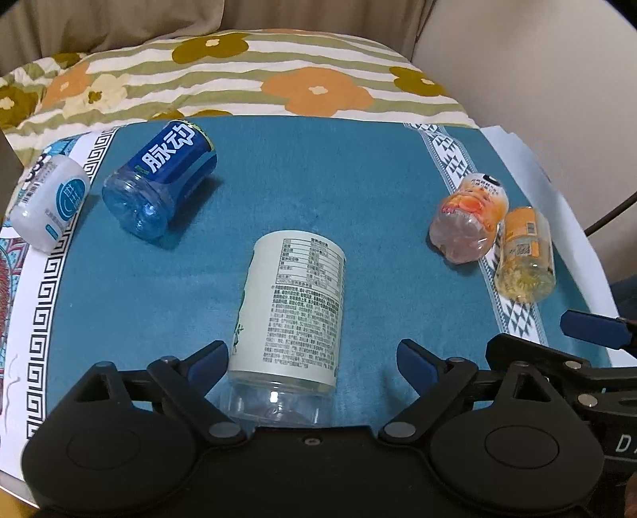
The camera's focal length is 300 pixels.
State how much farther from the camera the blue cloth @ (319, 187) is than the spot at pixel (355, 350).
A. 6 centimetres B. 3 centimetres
A
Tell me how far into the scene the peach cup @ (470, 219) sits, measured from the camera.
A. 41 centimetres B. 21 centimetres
B
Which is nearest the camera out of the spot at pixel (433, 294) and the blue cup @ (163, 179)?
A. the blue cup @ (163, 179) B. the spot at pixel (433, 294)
A
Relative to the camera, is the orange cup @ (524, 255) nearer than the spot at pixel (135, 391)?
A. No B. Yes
A
